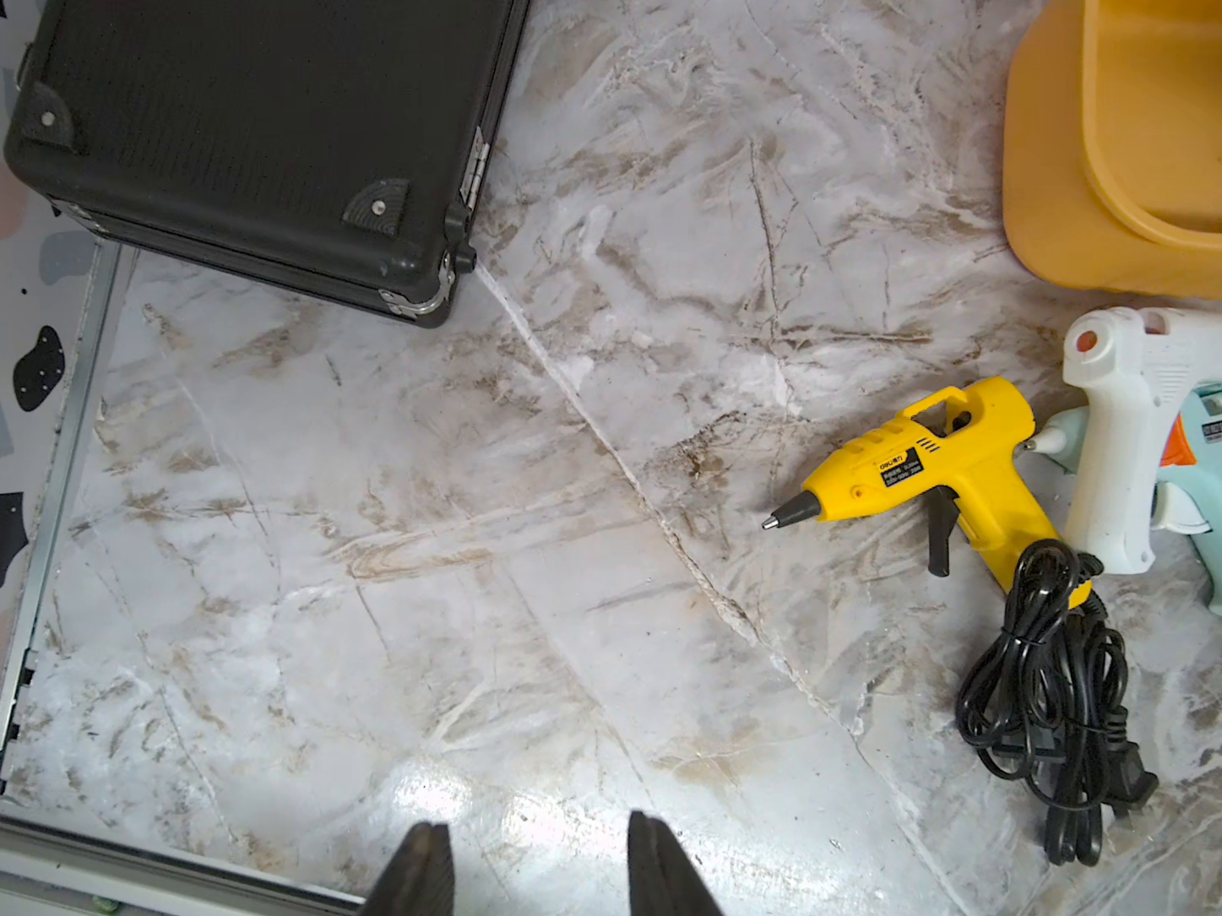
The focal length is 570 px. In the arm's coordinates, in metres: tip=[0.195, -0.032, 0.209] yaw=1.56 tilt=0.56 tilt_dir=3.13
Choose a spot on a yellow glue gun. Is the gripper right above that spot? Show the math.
Yellow glue gun: pixel (899, 462)
Where the gripper would land: (543, 667)
Error right in the image ≈ 0.170 m
Error up in the image ≈ 0.095 m
Image right, in the arm's axes = (cos(yaw), sin(yaw)) = (cos(1.56), sin(1.56)) = (0.011, 1.000)
Image up, in the arm's axes = (-sin(yaw), cos(yaw)) = (-1.000, 0.011)
Move = error right · image right + error up · image up = 0.170 · (0.011, 1.000) + 0.095 · (-1.000, 0.011) = (-0.093, 0.171) m
New position = tip + move = (0.195, -0.032) + (-0.093, 0.171) = (0.102, 0.139) m
Distance to move = √((-0.093)² + 0.171²) = 0.195 m
Lined up (within 0.02 m)? 0.195 ≥ 0.02, so no
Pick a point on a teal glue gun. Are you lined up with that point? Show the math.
Teal glue gun: pixel (1214, 504)
Where the gripper would land: (543, 667)
Error right in the image ≈ 0.317 m
Error up in the image ≈ 0.076 m
Image right, in the arm's axes = (cos(yaw), sin(yaw)) = (cos(1.56), sin(1.56)) = (0.011, 1.000)
Image up, in the arm's axes = (-sin(yaw), cos(yaw)) = (-1.000, 0.011)
Move = error right · image right + error up · image up = 0.317 · (0.011, 1.000) + 0.076 · (-1.000, 0.011) = (-0.073, 0.318) m
New position = tip + move = (0.195, -0.032) + (-0.073, 0.318) = (0.122, 0.286) m
Distance to move = √((-0.073)² + 0.318²) = 0.326 m
Lined up (within 0.02 m)? 0.326 ≥ 0.02, so no
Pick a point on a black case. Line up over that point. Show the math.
Black case: pixel (263, 138)
Where the gripper would land: (543, 667)
Error right in the image ≈ -0.126 m
Error up in the image ≈ 0.228 m
Image right, in the arm's axes = (cos(yaw), sin(yaw)) = (cos(1.56), sin(1.56)) = (0.011, 1.000)
Image up, in the arm's axes = (-sin(yaw), cos(yaw)) = (-1.000, 0.011)
Move = error right · image right + error up · image up = -0.126 · (0.011, 1.000) + 0.228 · (-1.000, 0.011) = (-0.229, -0.123) m
New position = tip + move = (0.195, -0.032) + (-0.229, -0.123) = (-0.034, -0.155) m
Distance to move = √((-0.229)² + (-0.123)²) = 0.260 m
Lined up before the move (within 0.02 m)? 0.260 ≥ 0.02, so no
